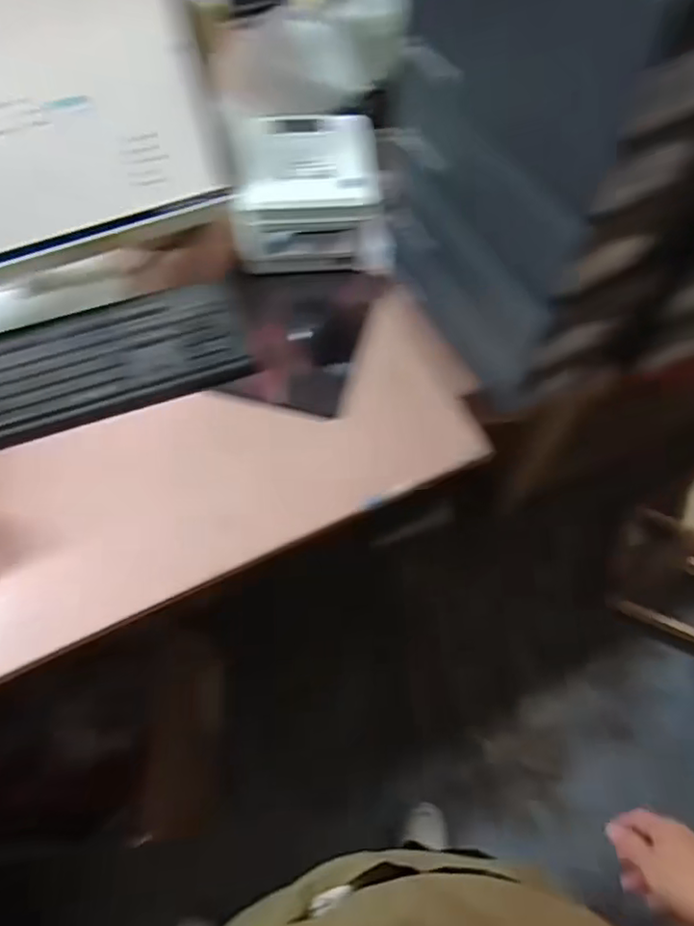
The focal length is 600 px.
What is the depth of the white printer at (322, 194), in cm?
81.3
